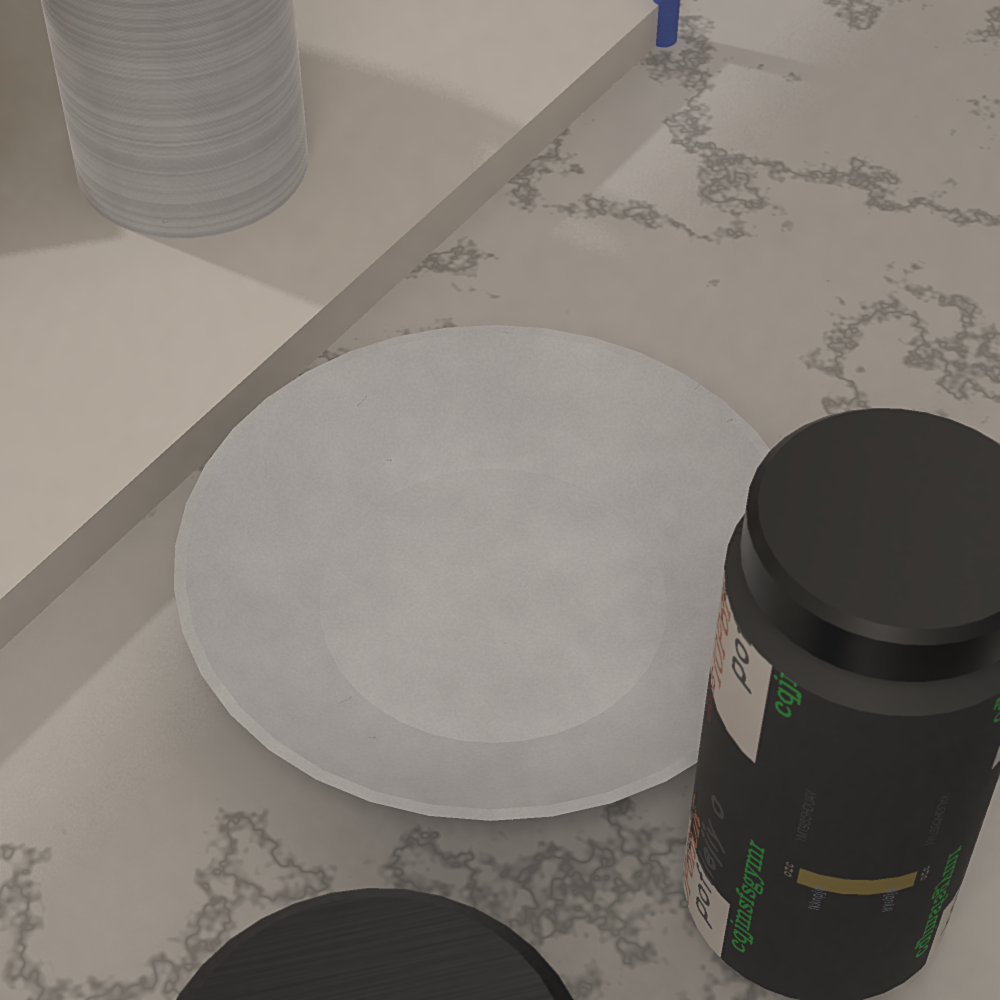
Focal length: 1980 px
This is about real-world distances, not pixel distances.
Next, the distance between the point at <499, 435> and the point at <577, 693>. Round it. Around 3 inches
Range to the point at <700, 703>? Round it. Around 19 inches
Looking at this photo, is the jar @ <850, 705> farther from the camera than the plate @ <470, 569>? No
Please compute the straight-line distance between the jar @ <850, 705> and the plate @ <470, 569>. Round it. Around 7 inches
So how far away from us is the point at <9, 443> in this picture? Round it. Around 21 inches
